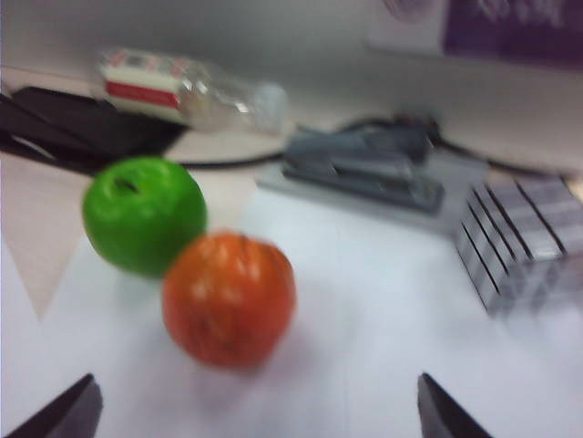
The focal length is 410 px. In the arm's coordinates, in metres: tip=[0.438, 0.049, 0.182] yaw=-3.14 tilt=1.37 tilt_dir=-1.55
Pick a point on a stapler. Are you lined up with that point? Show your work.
Stapler: at (364, 170)
Going straight down, the gripper lands: below the image
Error right in the image ≈ 0.049 m
Error up in the image ≈ 0.233 m
Image right, in the arm's axes = (cos(yaw), sin(yaw)) = (cos(-3.14), sin(-3.14)) = (-1.000, -0.002)
Image up, in the arm's axes = (-sin(yaw), cos(yaw)) = (0.002, -1.000)
Move = error right × image right + error up × image up = 0.049 × (-1.000, -0.002) + 0.233 × (0.002, -1.000) = (-0.049, -0.233) m
Target = tip + move = (0.438, 0.049) + (-0.049, -0.233) = (0.389, -0.184) m
Length of the move = √((-0.049)² + (-0.233)²) = 0.238 m
Lined up (within 0.02 m)? 0.238 ≥ 0.02, so no
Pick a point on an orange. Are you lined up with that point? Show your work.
Orange: at (229, 297)
Going straight down, the gripper lands: below the image
Error right in the image ≈ -0.034 m
Error up in the image ≈ 0.080 m
Image right, in the arm's axes = (cos(yaw), sin(yaw)) = (cos(-3.14), sin(-3.14)) = (-1.000, -0.002)
Image up, in the arm's axes = (-sin(yaw), cos(yaw)) = (0.002, -1.000)
Move = error right × image right + error up × image up = -0.034 × (-1.000, -0.002) + 0.080 × (0.002, -1.000) = (0.034, -0.080) m
Target = tip + move = (0.438, 0.049) + (0.034, -0.080) = (0.472, -0.031) m
Length of the move = √(0.034² + (-0.080)²) = 0.087 m
Lined up (within 0.02 m)? 0.087 ≥ 0.02, so no
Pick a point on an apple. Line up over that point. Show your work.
Apple: at (144, 213)
Going straight down, the gripper lands: below the image
Error right in the image ≈ -0.099 m
Error up in the image ≈ 0.149 m
Image right, in the arm's axes = (cos(yaw), sin(yaw)) = (cos(-3.14), sin(-3.14)) = (-1.000, -0.002)
Image up, in the arm's axes = (-sin(yaw), cos(yaw)) = (0.002, -1.000)
Move = error right × image right + error up × image up = -0.099 × (-1.000, -0.002) + 0.149 × (0.002, -1.000) = (0.099, -0.149) m
Target = tip + move = (0.438, 0.049) + (0.099, -0.149) = (0.537, -0.100) m
Length of the move = √(0.099² + (-0.149)²) = 0.179 m
Lined up already (within 0.02 m)? 0.179 ≥ 0.02, so no
